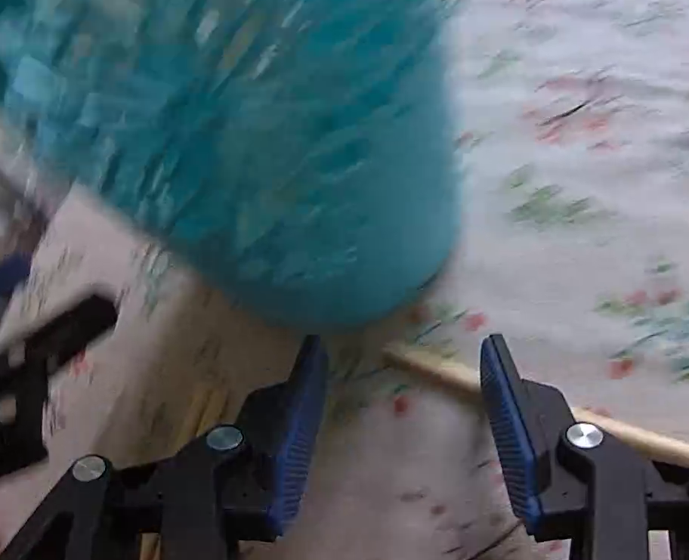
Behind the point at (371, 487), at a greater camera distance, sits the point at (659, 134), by 2 centimeters.
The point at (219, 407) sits 15 centimeters from the camera.
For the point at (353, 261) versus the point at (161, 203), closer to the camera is the point at (161, 203).
